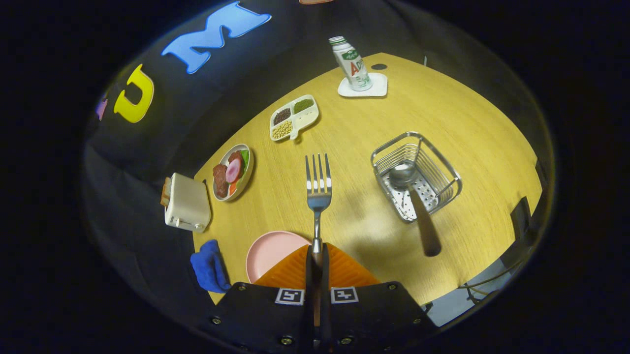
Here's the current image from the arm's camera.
Determine the distance from point x=363, y=280 to point x=370, y=242. Give it in cm. The direct distance between point x=363, y=280 and point x=370, y=242 works out to 16.0 centimetres.
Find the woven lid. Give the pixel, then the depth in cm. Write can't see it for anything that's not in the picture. can't see it
At which pixel can you see a pink plate, and how far away, in cm? Write can't see it for anything that's not in the picture. x=270, y=251, 28.7 centimetres
What's nearer the camera in this picture, point x=247, y=131 or point x=252, y=177? Measured from the camera, the closer of point x=247, y=131 and point x=252, y=177 is point x=252, y=177.
